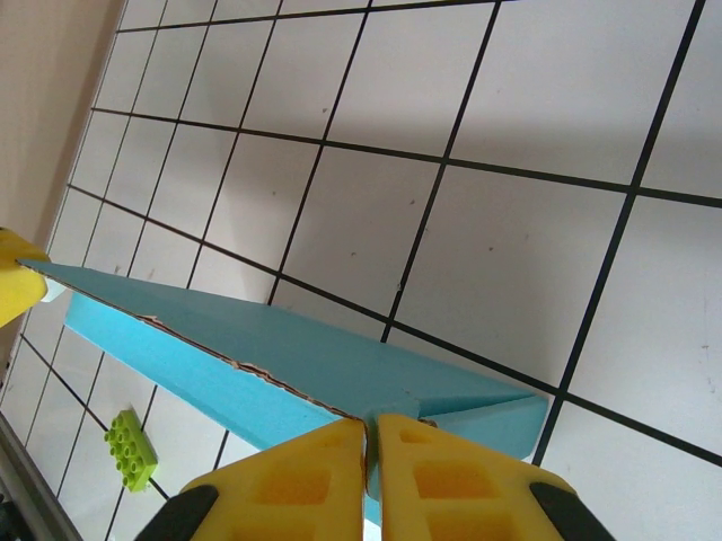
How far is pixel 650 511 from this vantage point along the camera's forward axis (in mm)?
181

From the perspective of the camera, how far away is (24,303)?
7.77 inches

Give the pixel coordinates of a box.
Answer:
(305, 361)

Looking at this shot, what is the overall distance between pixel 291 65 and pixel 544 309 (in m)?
0.270

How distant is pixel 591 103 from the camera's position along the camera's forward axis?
220 millimetres

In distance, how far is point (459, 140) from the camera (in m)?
0.258

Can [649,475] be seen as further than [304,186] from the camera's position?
No

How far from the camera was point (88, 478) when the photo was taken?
0.422 metres

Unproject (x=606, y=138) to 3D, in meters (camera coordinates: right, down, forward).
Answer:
(0.119, -0.066, 0.214)

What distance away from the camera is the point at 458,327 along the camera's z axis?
240 millimetres

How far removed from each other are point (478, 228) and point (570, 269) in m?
0.052

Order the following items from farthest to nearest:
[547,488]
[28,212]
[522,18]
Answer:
[28,212] > [522,18] > [547,488]

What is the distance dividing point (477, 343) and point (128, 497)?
1.117ft

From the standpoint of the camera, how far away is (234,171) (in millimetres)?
372

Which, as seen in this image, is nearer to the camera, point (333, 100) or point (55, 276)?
point (55, 276)

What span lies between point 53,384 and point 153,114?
0.319m

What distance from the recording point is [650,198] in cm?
19.9

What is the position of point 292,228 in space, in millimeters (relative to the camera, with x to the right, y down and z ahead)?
(-49, -34, 323)
